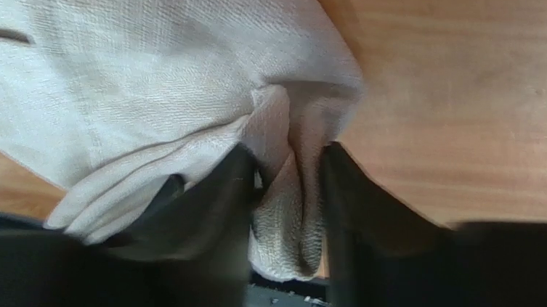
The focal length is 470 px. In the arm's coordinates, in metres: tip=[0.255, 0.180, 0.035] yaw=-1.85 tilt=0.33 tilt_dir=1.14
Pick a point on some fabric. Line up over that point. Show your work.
Fabric: pixel (73, 1)
Where the gripper would land: (302, 107)
Offset right in the picture ~ -0.074 m
Offset up in the picture ~ 0.033 m
Picture right, in the arm's axes = (cos(yaw), sin(yaw)) = (cos(-1.85), sin(-1.85)) = (-0.276, -0.961)
Picture up, in the arm's axes = (-sin(yaw), cos(yaw)) = (0.961, -0.276)
Move = offset right * picture right + offset up * picture up = -0.074 * (-0.276, -0.961) + 0.033 * (0.961, -0.276) = (0.052, 0.062) m
New position = tip + move = (0.255, 0.180) + (0.052, 0.062) = (0.307, 0.242) m
Distance to move = sqrt(0.052**2 + 0.062**2) = 0.081 m
Lined up to begin with (within 0.02 m)? 0.081 >= 0.02, so no
